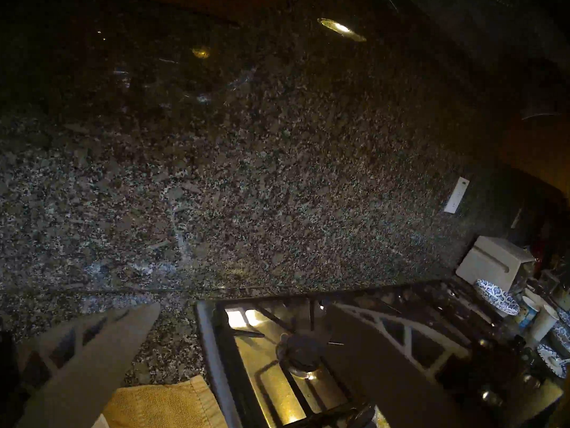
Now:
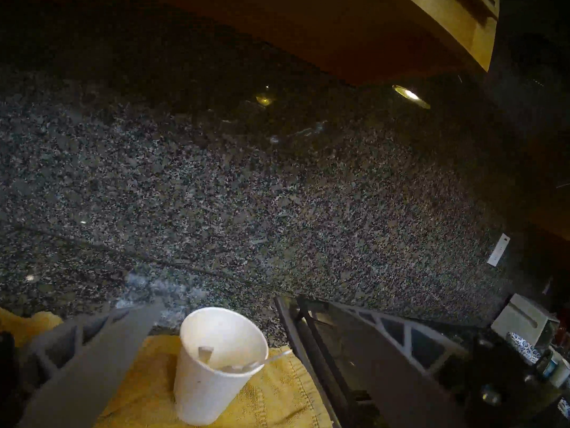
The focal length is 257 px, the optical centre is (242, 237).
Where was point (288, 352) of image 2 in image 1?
[200, 385]
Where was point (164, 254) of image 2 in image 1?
[49, 283]
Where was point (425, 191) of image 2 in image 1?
[359, 146]
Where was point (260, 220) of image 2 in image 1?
[152, 220]
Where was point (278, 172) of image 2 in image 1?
[157, 158]
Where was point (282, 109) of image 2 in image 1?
[139, 73]
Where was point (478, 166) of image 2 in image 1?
[425, 105]
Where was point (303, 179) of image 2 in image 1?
[194, 160]
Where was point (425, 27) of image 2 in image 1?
out of view
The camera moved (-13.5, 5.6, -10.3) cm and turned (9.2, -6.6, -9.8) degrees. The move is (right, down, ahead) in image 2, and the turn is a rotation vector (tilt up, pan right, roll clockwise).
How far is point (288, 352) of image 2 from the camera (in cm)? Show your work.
In image 1: (200, 385)
Lens distortion: too large to triangulate
Depth ~ 40.4 cm
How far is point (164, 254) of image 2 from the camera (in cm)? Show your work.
In image 1: (49, 283)
Lens distortion: too large to triangulate
Depth ~ 52.8 cm
